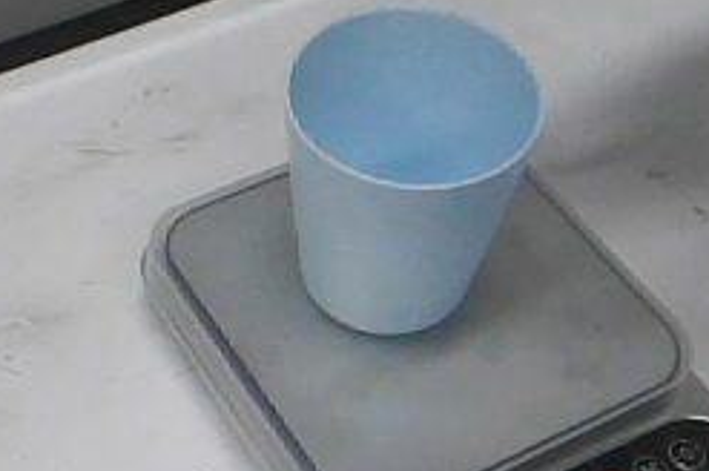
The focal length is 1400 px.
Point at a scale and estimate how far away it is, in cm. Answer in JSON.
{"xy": [483, 466], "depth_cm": 43.3}
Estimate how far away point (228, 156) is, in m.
0.563
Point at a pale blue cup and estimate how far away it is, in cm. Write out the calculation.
Pixel: (414, 104)
Edges: (327, 310), (451, 16)
Apparent span = sqrt((451 - 327)**2 + (310 - 16)**2) = 319 px
Actual span ~ 9.8 cm
Distance from the camera = focal length * actual span / apparent span = 1400 * 9.8 / 319 = 43.0 cm
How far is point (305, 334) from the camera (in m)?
0.459
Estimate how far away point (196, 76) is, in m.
0.592
